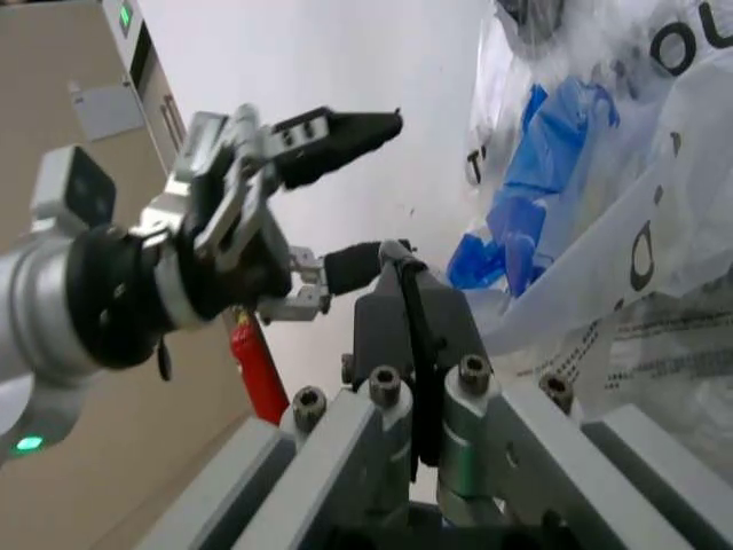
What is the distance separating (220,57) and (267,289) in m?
0.61

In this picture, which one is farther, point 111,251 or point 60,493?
point 60,493

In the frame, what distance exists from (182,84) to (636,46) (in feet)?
2.75

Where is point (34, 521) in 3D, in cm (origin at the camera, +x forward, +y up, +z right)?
(149.9, -74.9, -134.2)

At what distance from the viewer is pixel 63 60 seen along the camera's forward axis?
5.745 ft

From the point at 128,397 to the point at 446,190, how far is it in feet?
6.05

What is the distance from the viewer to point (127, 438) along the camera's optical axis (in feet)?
5.70

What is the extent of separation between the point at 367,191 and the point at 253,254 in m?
0.39

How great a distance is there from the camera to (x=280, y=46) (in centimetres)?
60.5

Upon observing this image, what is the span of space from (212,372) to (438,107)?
6.296ft

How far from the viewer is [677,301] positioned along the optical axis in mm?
308

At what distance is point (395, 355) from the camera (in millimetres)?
99

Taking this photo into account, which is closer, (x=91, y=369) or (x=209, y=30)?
(x=91, y=369)

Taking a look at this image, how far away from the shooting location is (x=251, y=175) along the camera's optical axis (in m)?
0.17

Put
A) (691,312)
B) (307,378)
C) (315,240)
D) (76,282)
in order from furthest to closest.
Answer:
(307,378) → (315,240) → (691,312) → (76,282)

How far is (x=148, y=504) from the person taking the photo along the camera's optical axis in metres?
1.76

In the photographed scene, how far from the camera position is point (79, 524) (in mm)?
1585

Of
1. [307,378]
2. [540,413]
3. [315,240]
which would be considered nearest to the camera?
[540,413]

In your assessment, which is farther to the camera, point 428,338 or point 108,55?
point 108,55

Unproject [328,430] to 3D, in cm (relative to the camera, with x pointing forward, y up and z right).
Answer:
(7.2, -2.2, -0.7)

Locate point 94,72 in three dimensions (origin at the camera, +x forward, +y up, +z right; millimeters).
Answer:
(1831, 763, -1343)

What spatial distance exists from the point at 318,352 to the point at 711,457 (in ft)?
2.01

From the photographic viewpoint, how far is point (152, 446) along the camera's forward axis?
180.4 centimetres
